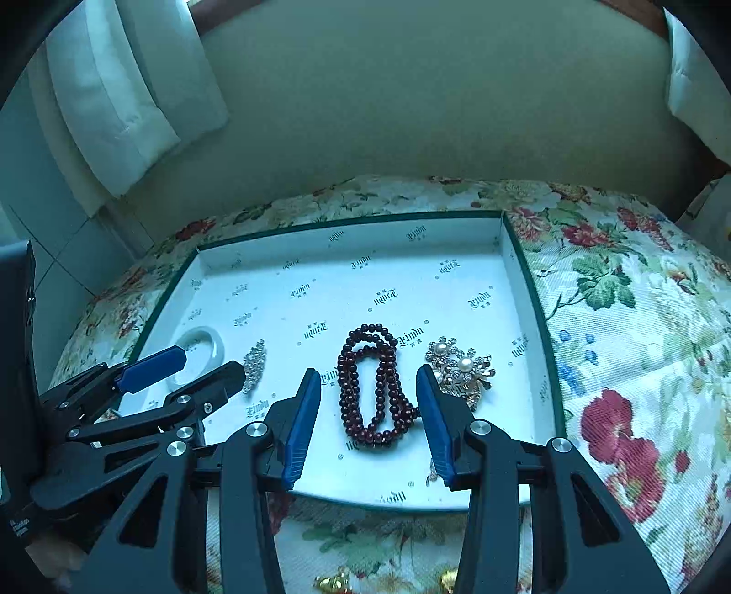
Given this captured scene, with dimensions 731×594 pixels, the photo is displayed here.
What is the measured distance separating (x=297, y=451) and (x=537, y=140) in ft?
1.648

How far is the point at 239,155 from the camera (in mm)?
412

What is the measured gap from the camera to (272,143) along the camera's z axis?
0.397 metres

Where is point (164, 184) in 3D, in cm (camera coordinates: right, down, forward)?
(-45.5, -27.0, 45.7)

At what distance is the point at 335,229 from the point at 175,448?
0.716ft

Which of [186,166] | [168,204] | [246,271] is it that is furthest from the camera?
[168,204]

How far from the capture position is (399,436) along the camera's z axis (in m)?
0.147

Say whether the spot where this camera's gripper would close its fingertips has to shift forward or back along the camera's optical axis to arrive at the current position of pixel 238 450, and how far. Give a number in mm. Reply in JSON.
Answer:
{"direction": "back", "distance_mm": 64}

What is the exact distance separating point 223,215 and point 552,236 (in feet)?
1.694

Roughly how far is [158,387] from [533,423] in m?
0.306

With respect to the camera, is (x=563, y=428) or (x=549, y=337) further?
(x=549, y=337)

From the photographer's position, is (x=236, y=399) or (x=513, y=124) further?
(x=513, y=124)

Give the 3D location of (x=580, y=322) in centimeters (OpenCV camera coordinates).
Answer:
(15.9, 1.2, 16.6)

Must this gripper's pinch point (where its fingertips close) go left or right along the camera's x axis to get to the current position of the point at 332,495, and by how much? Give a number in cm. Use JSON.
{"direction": "left", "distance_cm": 2.2}

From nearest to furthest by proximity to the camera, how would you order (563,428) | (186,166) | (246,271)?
(563,428)
(246,271)
(186,166)

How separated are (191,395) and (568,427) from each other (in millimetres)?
208

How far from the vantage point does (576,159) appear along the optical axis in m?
0.334

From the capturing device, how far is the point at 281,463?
68 mm

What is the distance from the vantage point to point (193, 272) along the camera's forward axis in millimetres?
279

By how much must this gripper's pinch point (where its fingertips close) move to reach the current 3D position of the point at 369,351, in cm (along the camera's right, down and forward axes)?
(0.0, -0.6, 5.8)

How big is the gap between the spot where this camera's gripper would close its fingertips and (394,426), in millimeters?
43

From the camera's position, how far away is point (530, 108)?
0.973ft

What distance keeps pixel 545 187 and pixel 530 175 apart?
0.092 m

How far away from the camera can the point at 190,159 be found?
412mm

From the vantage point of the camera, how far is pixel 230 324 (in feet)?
0.772

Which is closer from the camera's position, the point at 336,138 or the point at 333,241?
the point at 333,241

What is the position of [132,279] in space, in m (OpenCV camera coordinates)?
(-0.462, -0.051, 0.403)
